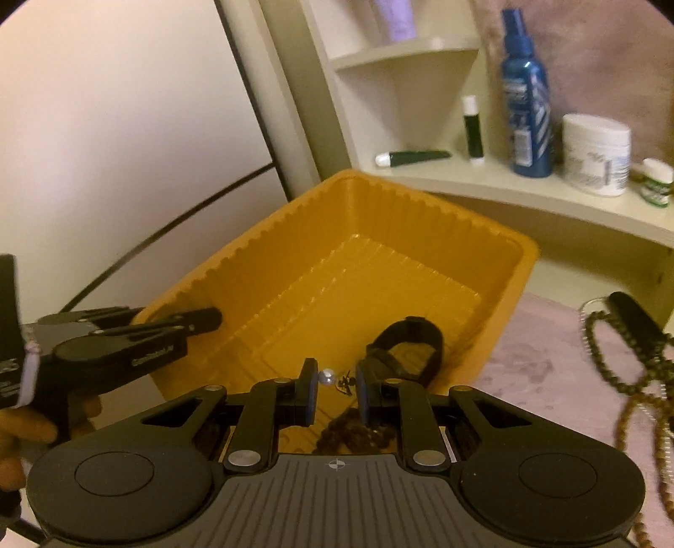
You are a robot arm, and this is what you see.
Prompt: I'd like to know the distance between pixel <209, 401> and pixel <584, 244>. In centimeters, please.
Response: 37.5 cm

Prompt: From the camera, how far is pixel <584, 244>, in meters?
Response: 0.268 m

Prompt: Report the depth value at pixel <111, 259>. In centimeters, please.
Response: 36.2 cm

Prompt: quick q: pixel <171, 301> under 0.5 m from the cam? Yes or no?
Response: yes

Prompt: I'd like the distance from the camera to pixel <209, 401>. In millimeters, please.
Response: 78 mm

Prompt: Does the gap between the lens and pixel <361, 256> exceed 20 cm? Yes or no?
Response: yes

